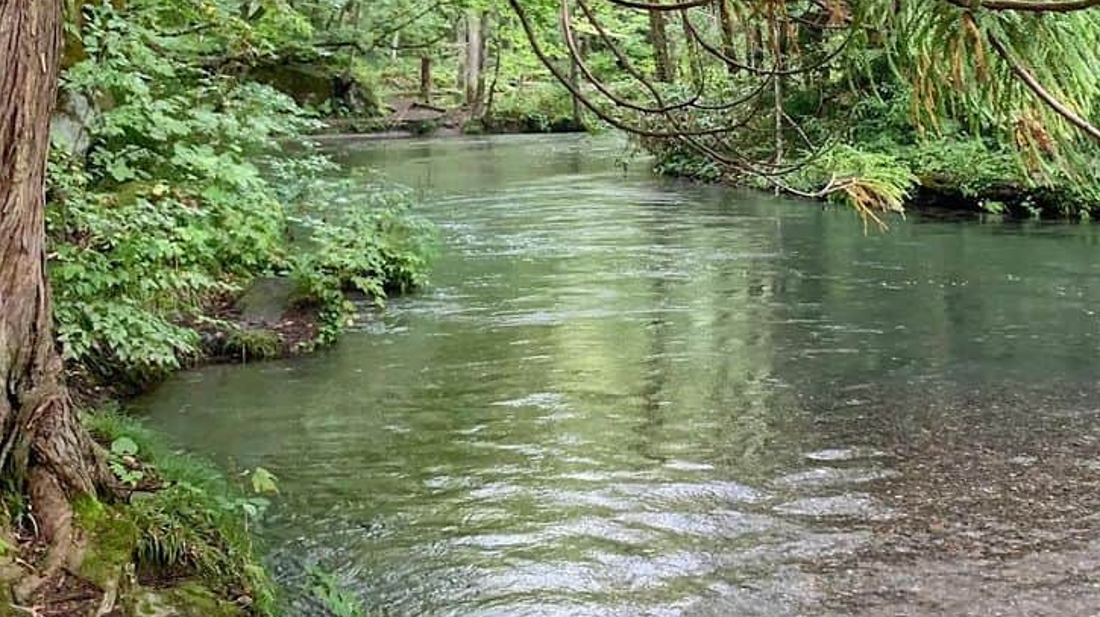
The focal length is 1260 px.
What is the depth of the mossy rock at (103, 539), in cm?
412.5
